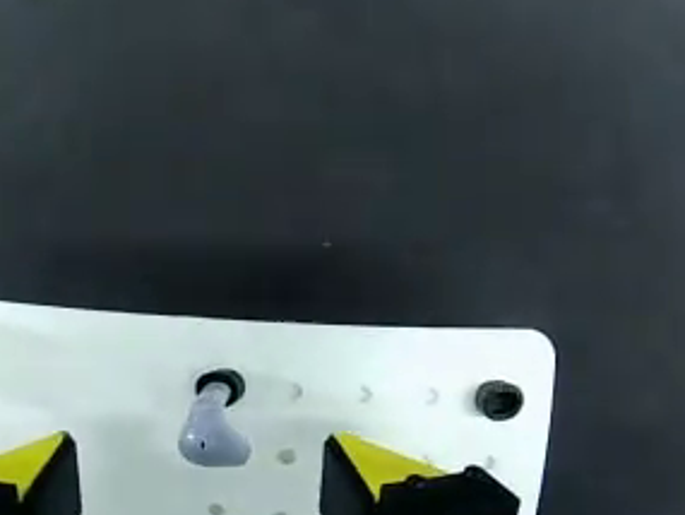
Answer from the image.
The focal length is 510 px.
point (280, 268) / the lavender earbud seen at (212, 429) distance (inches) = 2.2
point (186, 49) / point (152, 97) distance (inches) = 0.9
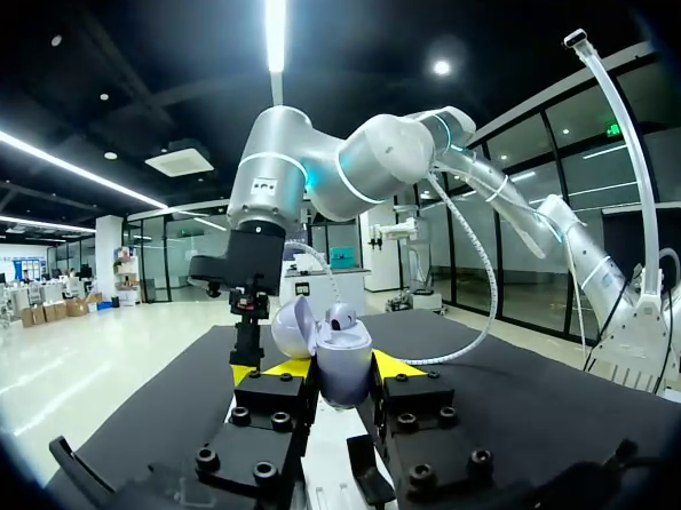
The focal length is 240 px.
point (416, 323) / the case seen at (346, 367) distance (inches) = 21.9
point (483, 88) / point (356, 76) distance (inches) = 54.8
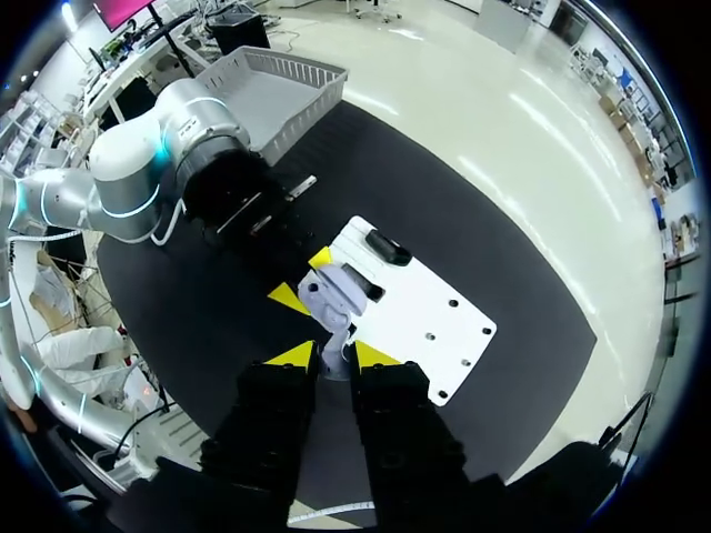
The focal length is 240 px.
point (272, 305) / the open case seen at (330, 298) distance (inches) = 7.1
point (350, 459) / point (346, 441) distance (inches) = 1.6
